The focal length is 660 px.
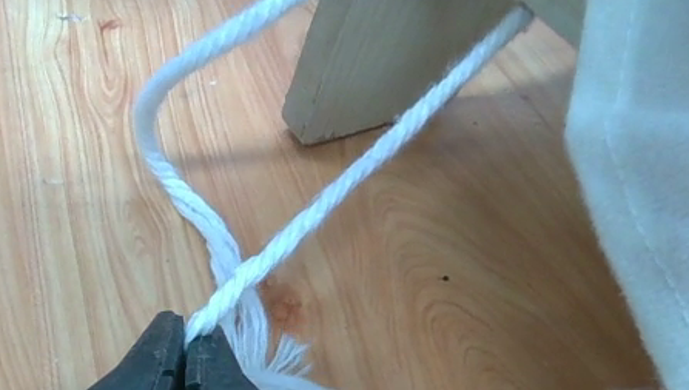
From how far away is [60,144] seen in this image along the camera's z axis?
0.632 feet

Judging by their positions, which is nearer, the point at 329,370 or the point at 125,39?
the point at 329,370

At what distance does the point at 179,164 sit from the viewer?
0.203m

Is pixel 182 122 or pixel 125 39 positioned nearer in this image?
pixel 182 122

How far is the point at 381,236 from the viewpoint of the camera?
0.689ft

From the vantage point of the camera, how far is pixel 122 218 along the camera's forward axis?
18.2 centimetres

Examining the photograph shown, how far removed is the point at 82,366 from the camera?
5.81 inches

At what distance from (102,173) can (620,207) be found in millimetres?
137

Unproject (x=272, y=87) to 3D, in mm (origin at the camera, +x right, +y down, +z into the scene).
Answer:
(-27, -39, 244)

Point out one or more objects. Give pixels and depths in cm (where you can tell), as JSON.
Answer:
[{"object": "white cord", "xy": [341, 179]}, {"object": "pale wooden leg", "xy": [403, 23], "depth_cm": 20.1}]

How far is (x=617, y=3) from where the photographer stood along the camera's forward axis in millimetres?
122

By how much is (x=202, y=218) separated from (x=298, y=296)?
0.119ft

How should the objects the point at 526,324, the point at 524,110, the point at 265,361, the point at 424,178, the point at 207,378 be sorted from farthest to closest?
the point at 524,110
the point at 424,178
the point at 526,324
the point at 265,361
the point at 207,378

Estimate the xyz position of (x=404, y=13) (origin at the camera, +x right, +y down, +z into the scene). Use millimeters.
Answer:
(16, -51, 197)

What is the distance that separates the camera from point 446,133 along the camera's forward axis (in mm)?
258

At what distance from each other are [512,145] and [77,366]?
0.181 meters

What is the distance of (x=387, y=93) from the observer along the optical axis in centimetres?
22.3

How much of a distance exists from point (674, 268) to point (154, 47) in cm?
18.5
